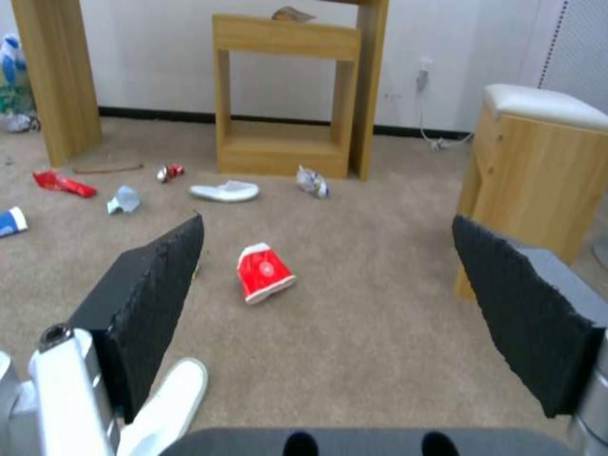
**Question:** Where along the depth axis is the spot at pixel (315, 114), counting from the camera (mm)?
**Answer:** 1925mm

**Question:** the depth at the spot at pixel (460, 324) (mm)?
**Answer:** 799mm

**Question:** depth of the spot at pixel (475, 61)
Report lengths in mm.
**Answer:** 1892mm

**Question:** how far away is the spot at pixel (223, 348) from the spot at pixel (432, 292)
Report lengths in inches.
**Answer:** 23.4in

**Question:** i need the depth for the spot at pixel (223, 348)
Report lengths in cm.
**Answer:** 67.7cm

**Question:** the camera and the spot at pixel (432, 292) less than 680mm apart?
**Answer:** no

